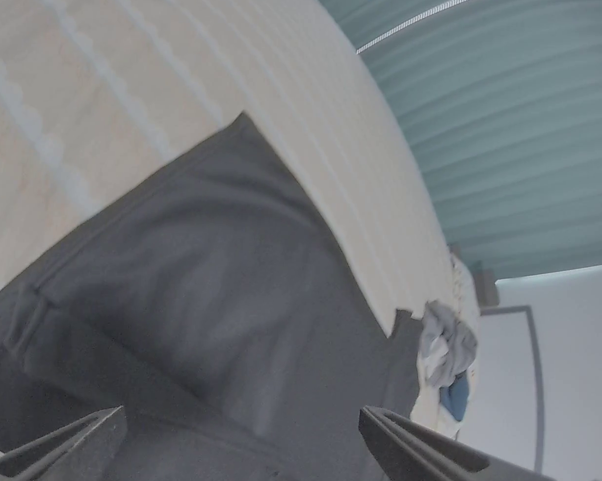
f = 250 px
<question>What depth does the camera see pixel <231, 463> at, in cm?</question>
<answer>Looks like 13.4 centimeters.</answer>
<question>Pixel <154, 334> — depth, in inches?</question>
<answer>About 4.9 inches.</answer>
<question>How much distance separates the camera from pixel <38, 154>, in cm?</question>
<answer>The depth is 10.2 centimeters.</answer>
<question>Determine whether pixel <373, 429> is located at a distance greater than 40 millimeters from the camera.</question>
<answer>Yes</answer>
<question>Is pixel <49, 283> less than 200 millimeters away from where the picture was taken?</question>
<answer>Yes</answer>
